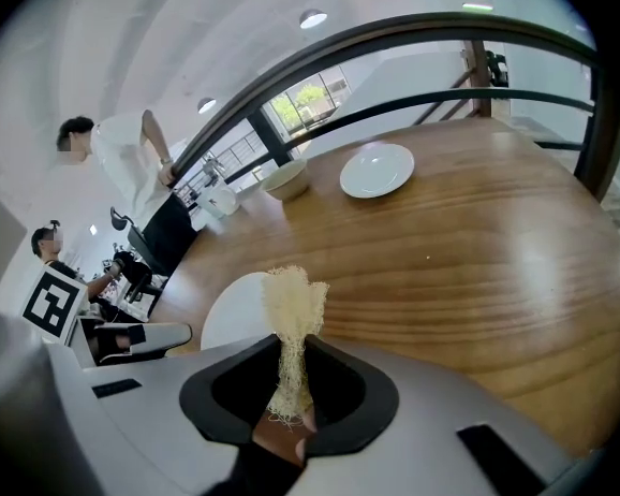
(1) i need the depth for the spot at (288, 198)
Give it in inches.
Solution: Depth: 13.1 inches.
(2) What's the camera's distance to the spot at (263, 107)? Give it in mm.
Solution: 434 millimetres or so.
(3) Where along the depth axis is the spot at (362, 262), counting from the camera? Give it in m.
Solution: Depth: 0.177 metres.
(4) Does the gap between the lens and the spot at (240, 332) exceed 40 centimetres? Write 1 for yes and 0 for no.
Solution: 0
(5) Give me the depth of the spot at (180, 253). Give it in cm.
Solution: The spot at (180, 253) sits about 76.2 centimetres away.
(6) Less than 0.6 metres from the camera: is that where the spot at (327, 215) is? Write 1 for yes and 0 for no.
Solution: 1
